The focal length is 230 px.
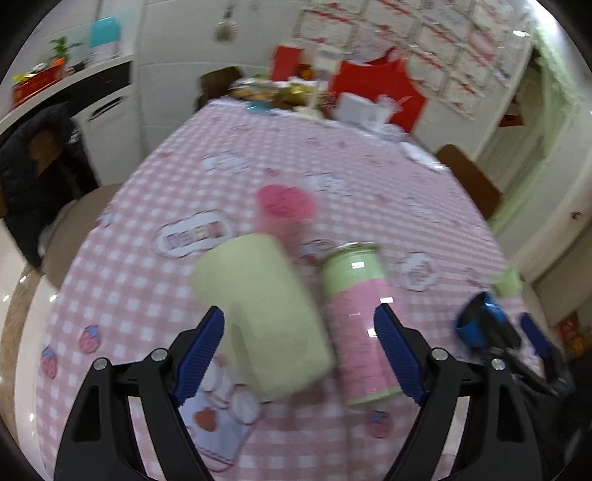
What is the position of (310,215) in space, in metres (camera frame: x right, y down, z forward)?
(0.012, -0.029, 0.205)

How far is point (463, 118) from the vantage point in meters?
0.91

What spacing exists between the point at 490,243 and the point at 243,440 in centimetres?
63.9

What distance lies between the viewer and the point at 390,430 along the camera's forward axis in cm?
14.9

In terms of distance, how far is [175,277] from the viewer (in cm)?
19.8

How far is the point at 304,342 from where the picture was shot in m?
0.13

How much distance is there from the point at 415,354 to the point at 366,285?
0.10 m

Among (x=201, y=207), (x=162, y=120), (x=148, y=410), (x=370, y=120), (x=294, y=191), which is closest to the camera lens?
(x=148, y=410)

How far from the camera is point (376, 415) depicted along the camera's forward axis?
158 mm

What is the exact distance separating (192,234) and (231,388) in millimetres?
164

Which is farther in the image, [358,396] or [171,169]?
[171,169]

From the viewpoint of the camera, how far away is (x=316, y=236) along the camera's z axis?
281mm

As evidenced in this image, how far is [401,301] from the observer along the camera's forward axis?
0.25 metres

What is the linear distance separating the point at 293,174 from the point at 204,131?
0.719 ft

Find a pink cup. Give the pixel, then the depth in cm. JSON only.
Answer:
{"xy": [285, 211], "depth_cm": 20.0}

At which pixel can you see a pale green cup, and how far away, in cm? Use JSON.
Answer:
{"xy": [259, 318], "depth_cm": 12.8}

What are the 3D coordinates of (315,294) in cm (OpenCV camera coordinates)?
(1.8, 4.7, 22.9)

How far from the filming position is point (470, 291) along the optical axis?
296mm

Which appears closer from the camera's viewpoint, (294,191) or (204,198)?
(294,191)
